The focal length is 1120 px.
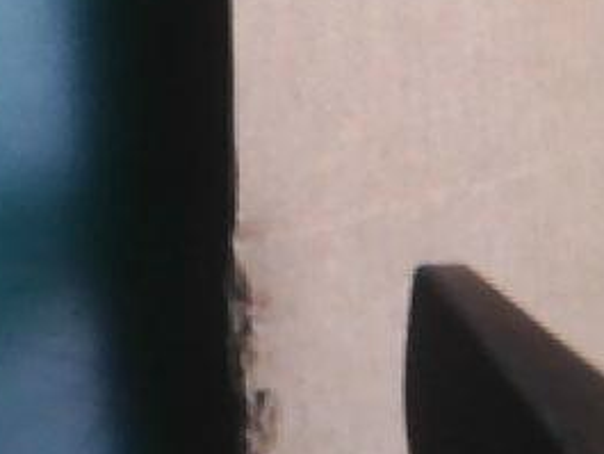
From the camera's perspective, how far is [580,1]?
0.197 meters

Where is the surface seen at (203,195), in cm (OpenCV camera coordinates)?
(-1.4, -0.4, 16.1)

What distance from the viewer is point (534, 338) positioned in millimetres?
104

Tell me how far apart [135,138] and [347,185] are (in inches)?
1.22

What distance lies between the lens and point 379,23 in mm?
164

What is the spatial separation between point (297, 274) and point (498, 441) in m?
0.060

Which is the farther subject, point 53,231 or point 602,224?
point 602,224

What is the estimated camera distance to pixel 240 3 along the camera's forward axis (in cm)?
14.5

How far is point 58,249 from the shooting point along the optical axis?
0.149 m

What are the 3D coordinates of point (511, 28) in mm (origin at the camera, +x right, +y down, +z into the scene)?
(33, -32, 185)

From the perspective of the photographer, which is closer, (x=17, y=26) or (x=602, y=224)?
(x=17, y=26)

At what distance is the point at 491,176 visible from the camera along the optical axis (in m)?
0.185

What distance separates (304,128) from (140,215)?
0.026 m

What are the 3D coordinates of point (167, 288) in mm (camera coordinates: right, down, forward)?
(-19, 9, 160)

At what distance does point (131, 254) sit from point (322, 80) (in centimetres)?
3.6

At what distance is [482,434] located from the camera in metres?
0.104

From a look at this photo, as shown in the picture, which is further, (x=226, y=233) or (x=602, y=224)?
(x=602, y=224)

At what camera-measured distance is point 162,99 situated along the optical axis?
155 mm

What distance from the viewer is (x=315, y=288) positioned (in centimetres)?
16.0

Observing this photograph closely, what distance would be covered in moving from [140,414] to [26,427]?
1.7 centimetres

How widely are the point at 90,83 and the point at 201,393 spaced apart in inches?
1.89
